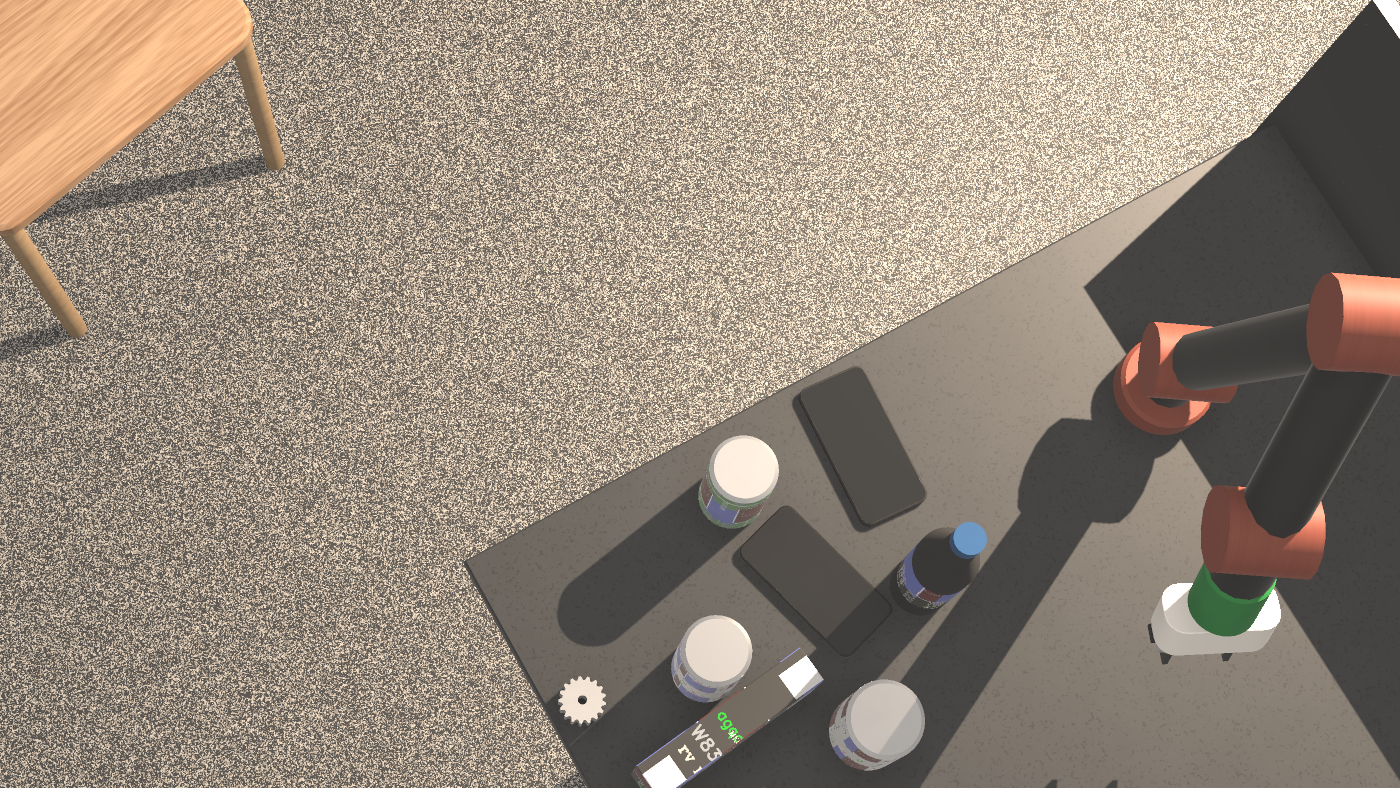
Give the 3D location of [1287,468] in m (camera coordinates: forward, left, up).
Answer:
(1.638, -0.471, -0.060)

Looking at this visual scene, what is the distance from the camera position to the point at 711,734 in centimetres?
189.0

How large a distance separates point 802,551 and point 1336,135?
703 mm

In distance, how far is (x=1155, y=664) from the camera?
203.3cm

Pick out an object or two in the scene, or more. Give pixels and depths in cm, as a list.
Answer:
- phone (862, 446): 205.7 cm

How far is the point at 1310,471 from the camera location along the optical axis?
163.0 cm

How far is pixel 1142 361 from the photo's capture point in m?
2.04

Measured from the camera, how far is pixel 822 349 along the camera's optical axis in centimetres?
305.5

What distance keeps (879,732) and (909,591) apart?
0.15 meters

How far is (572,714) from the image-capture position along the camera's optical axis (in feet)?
6.38

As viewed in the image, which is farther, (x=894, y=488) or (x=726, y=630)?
(x=894, y=488)

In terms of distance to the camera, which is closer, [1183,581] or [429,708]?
[1183,581]

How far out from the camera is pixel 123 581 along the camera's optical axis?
286.8 centimetres

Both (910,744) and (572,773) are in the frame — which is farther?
(572,773)

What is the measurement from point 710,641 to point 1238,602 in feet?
1.54

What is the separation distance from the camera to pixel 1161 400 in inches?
80.96

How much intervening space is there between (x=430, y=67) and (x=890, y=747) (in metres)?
1.60

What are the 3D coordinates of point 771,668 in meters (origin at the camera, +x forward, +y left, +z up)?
(1.912, -0.067, -0.257)
